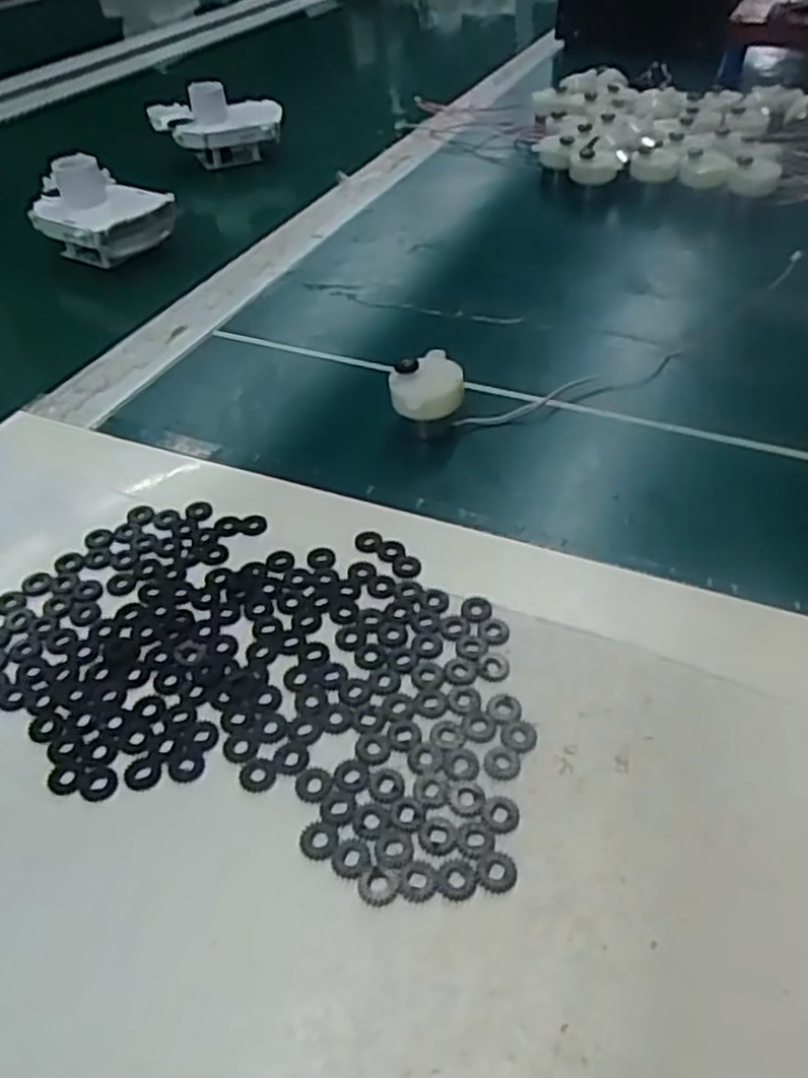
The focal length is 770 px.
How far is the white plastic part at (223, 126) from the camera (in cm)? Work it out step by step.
Endpoints: (155, 105), (276, 145)
Real size ≈ 10.2 cm
Size in pixels = √((276 − 155)² + (145 − 105)²) = 127 px
Depth = focal length × real size / size in pixels = 770 × 10.2 / 127 = 61.8 cm
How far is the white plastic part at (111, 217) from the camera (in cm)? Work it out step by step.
Endpoints: (43, 179), (167, 238)
Real size ≈ 8.7 cm
Size in pixels = √((167 − 43)² + (238 − 179)²) = 137 px
Depth = focal length × real size / size in pixels = 770 × 8.7 / 137 = 48.9 cm
